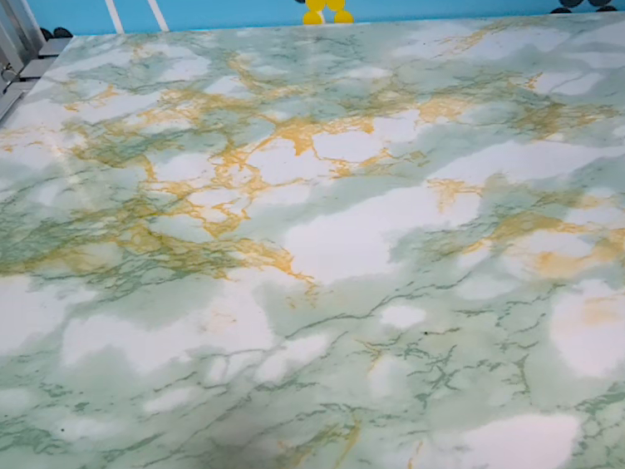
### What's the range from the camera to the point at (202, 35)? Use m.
About 0.421 m from the camera.

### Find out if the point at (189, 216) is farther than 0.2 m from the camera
Yep.

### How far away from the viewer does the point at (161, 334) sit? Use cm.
Roughly 23.5 cm.

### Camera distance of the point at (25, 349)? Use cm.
I'd say 24.3 cm.

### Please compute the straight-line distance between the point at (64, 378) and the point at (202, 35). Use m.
~0.267 m

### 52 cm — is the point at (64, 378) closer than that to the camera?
Yep.

